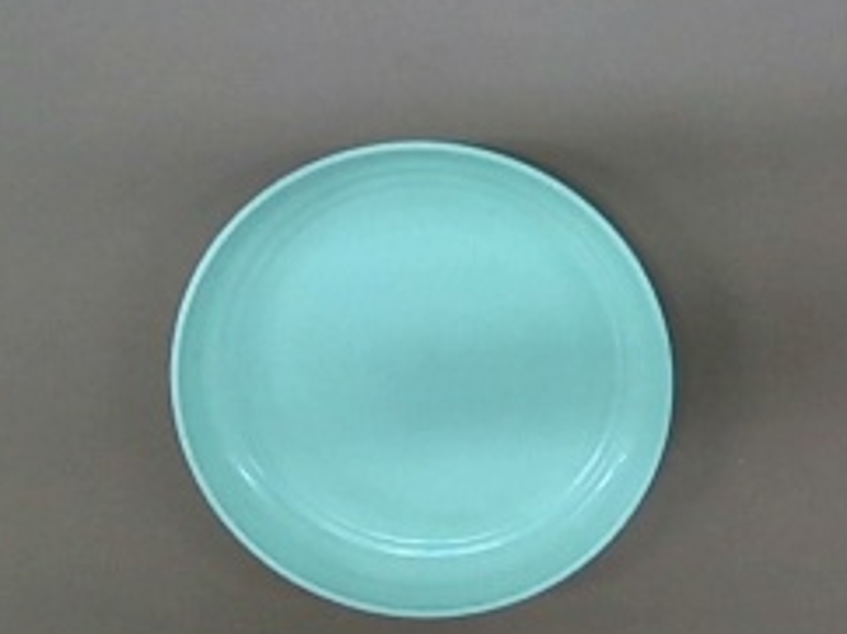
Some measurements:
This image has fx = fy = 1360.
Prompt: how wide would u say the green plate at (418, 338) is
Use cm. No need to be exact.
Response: 20

